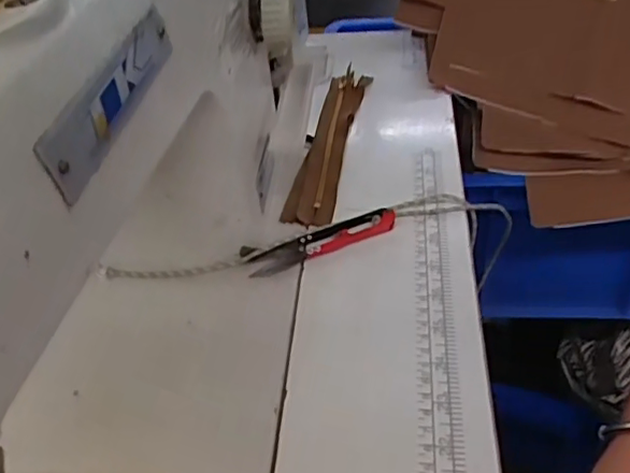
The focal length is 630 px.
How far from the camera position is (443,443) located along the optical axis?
31.9 centimetres

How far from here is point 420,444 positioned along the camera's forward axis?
319 mm

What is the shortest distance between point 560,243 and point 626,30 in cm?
22.8

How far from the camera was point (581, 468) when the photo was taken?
0.824 m

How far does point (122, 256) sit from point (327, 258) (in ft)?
0.438

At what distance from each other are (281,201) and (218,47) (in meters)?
0.153

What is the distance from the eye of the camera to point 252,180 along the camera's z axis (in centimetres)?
40.9

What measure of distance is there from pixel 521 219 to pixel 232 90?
0.347 metres

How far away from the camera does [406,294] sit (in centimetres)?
39.1

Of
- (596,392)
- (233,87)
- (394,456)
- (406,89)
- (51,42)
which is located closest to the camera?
(51,42)

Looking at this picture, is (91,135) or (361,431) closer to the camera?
(91,135)

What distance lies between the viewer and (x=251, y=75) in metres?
0.414

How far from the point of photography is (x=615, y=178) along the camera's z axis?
0.561m

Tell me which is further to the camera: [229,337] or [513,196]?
[513,196]

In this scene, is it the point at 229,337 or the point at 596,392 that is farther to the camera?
the point at 596,392

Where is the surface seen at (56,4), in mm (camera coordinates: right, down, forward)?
(-85, -77, 208)

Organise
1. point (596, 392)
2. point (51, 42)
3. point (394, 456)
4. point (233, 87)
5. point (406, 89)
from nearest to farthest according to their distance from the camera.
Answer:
point (51, 42) < point (394, 456) < point (233, 87) < point (406, 89) < point (596, 392)

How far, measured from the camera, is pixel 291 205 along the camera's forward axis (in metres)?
0.446

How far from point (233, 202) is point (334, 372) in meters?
0.121

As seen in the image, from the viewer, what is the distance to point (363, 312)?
1.240 feet

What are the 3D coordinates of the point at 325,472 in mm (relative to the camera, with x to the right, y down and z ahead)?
(5, 117, 312)

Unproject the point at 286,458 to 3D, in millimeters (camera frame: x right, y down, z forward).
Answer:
(-14, 112, 317)

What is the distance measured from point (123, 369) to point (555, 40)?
0.483 metres
